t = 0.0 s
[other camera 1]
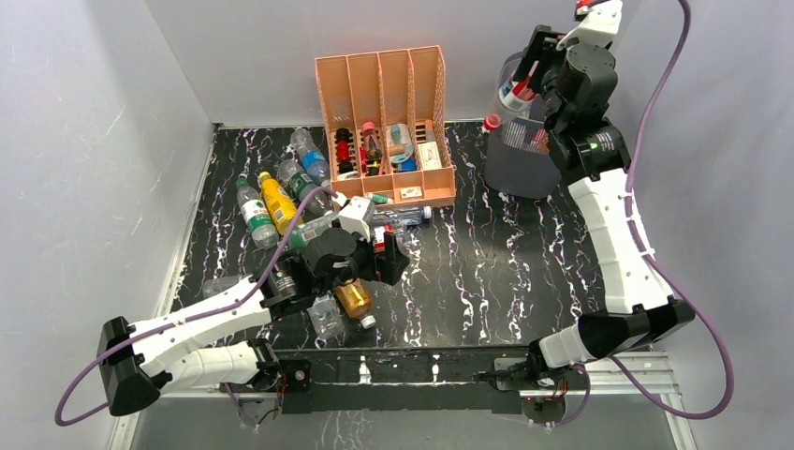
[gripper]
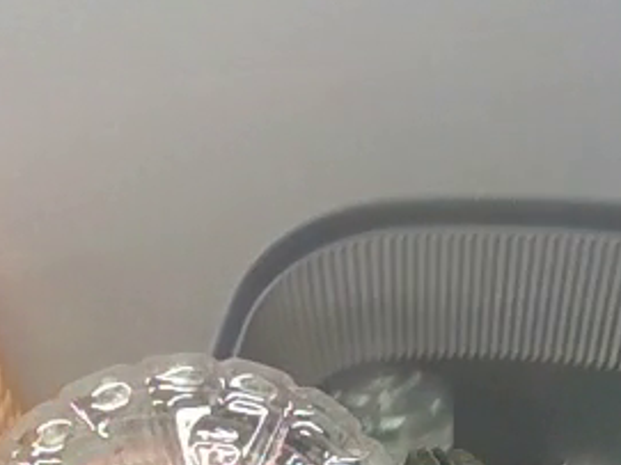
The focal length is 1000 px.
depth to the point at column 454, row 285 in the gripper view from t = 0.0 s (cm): 49
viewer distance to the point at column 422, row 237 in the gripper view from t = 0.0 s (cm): 48
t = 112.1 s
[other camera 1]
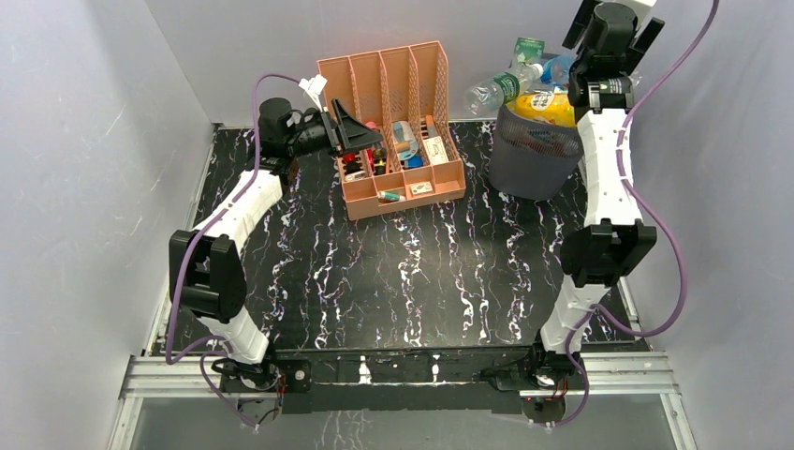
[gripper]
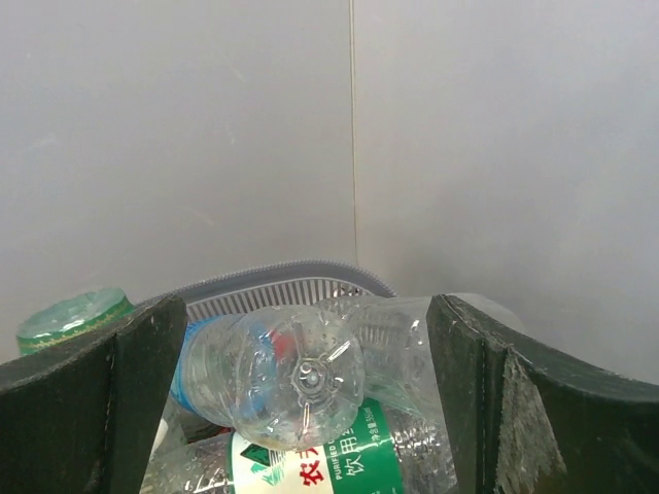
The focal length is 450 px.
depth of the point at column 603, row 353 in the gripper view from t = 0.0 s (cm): 50
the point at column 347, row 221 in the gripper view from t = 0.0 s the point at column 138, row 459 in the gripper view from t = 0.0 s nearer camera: point at column 138, row 459 in the gripper view from t = 0.0 s
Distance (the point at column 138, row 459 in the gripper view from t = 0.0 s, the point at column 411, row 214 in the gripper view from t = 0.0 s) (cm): 35
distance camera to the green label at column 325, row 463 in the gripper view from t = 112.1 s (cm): 24
